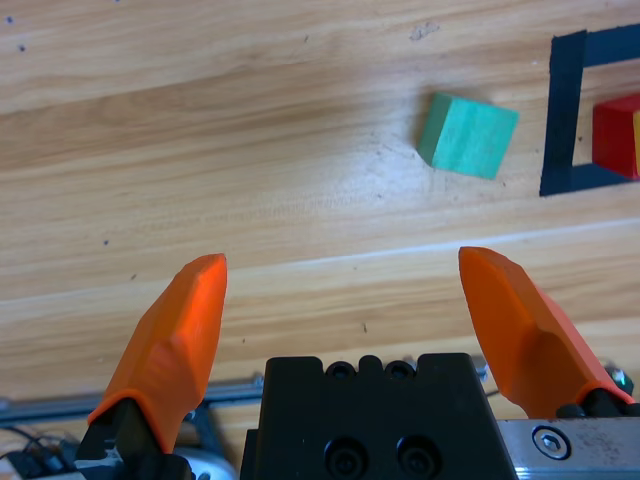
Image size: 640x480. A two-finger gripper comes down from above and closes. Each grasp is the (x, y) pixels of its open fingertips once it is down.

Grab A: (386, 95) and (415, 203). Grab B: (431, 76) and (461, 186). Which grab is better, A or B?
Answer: B

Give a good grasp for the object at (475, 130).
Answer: [[414, 171], [506, 91]]

